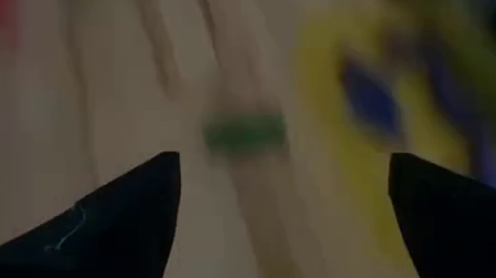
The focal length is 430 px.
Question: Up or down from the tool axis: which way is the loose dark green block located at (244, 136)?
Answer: down

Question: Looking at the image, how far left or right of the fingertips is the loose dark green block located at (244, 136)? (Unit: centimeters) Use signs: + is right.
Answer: -1.3

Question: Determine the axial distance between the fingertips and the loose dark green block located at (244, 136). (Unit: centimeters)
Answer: 28.2

